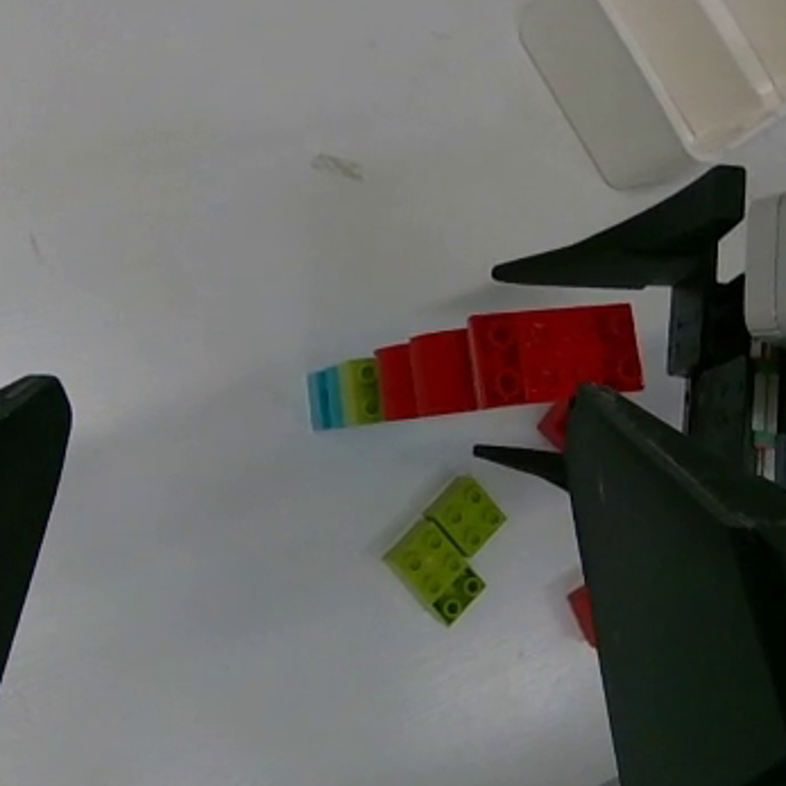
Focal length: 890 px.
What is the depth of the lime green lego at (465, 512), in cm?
48.5
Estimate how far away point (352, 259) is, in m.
0.513
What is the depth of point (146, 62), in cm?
49.8
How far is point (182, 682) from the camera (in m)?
0.445
